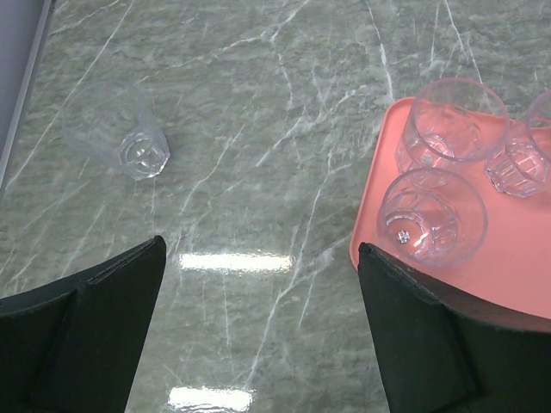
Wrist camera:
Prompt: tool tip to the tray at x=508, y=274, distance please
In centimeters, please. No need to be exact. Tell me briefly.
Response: The gap between the jaw tips and the tray at x=508, y=274 is about 31 cm.

